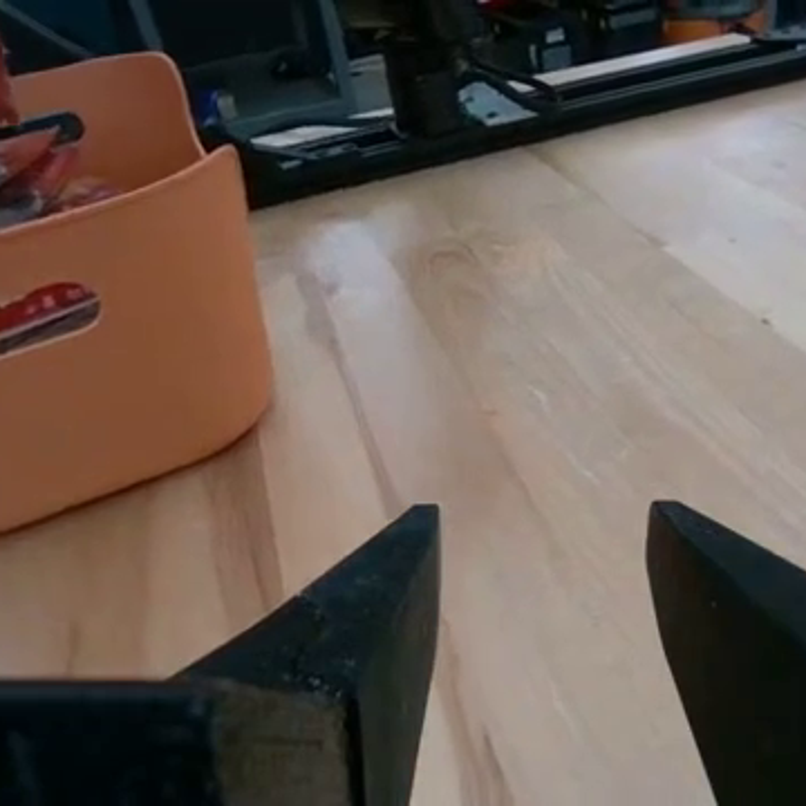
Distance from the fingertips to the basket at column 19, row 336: 20.7 cm.
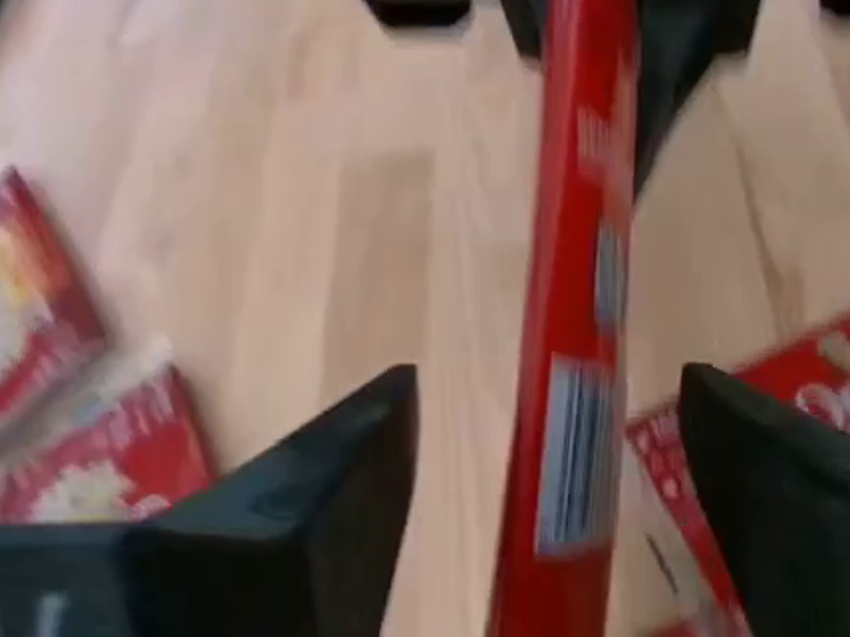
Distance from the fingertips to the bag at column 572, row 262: 2.7 cm.
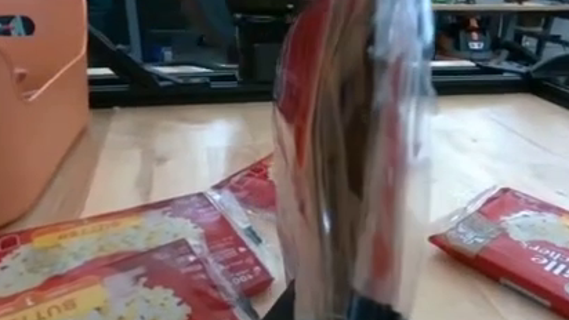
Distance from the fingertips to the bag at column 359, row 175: 4.5 cm.
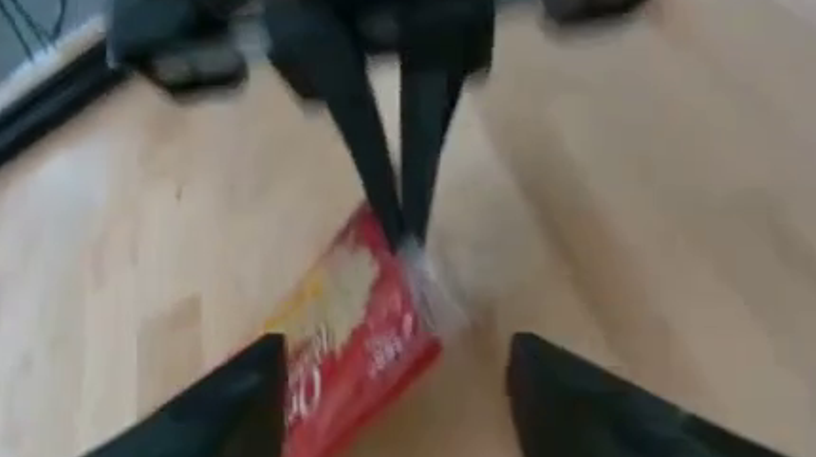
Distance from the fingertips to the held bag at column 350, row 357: 9.1 cm.
